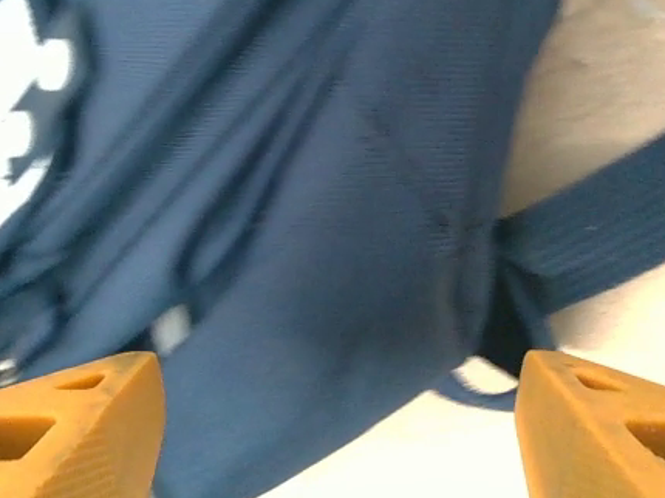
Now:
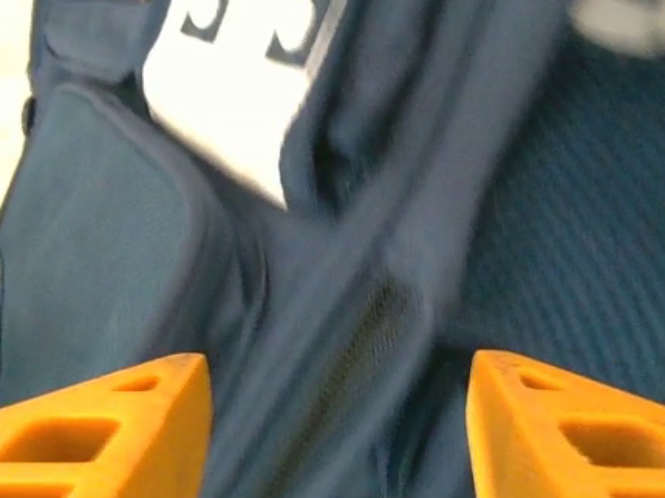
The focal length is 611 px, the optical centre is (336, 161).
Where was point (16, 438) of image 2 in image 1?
on the gripper
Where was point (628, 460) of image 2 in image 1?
on the gripper
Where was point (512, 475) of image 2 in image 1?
on the gripper
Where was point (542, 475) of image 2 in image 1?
on the gripper
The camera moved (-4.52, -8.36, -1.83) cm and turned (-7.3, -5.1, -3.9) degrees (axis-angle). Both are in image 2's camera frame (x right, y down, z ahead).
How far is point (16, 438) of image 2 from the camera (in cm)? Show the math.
In image 1: it moves with the camera, so can't triangulate
Depth by eye ≈ 7.0 cm
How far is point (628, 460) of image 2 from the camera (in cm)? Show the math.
In image 1: it moves with the camera, so can't triangulate
Depth by eye ≈ 7.3 cm
